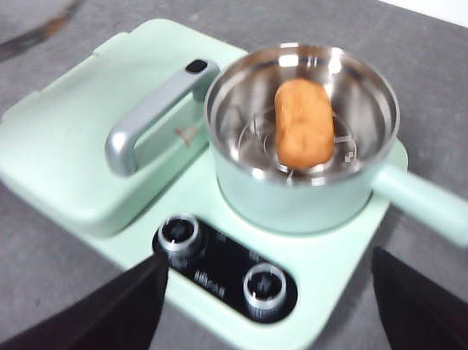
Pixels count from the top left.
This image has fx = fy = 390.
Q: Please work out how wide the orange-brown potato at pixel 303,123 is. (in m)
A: 0.048 m.
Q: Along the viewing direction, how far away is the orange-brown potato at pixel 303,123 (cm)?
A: 31.0 cm.
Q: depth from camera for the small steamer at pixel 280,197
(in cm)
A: 29.3 cm.
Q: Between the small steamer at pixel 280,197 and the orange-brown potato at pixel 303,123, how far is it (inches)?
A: 2.5 in.
